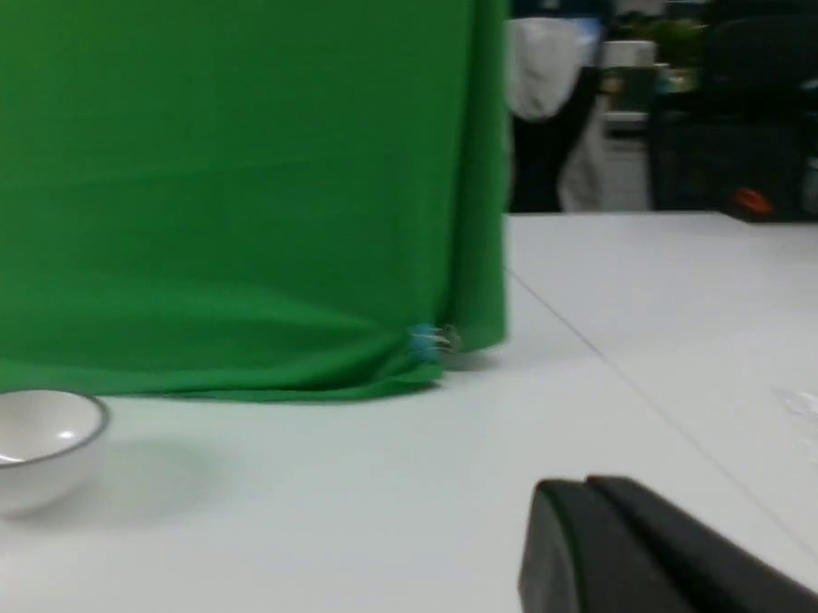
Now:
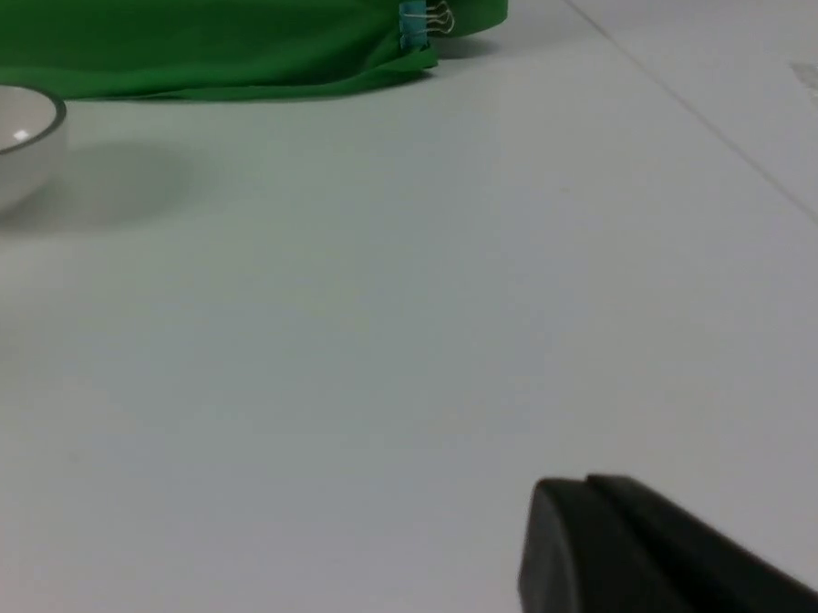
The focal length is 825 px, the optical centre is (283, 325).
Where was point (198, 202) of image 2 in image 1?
[222, 505]
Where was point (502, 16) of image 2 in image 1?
[504, 337]
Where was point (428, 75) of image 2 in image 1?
[436, 385]
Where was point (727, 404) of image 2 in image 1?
out of view
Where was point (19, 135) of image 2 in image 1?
[64, 435]
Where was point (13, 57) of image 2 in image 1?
[63, 358]
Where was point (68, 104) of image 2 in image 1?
[111, 406]
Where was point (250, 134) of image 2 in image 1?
[273, 437]
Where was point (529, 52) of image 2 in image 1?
[529, 367]
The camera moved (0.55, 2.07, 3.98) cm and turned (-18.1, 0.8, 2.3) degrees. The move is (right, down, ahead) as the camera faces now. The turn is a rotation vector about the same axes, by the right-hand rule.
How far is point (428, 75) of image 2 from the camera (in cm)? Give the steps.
Match in image 1: (436, 385)
Lens distortion: small
Without the rotation = (436, 385) rotated by (18.1, -0.8, -2.3) degrees = (425, 114)
Disparity in y = 114 − 75 = 39 px
Pixels from centre = 114 − 325 = -211 px
Depth = (focal length × move down − pixels from centre × move ahead) ÷ disparity = (825 × 2.07 − (-211) × 3.98) ÷ 39 = (1707.75 − (-839.78)) ÷ 39 = 2547.53 ÷ 39 = 65.3 cm
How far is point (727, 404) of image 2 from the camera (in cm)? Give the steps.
Match in image 1: out of view, so can't triangulate
Depth by eye ≈ 33.8 cm
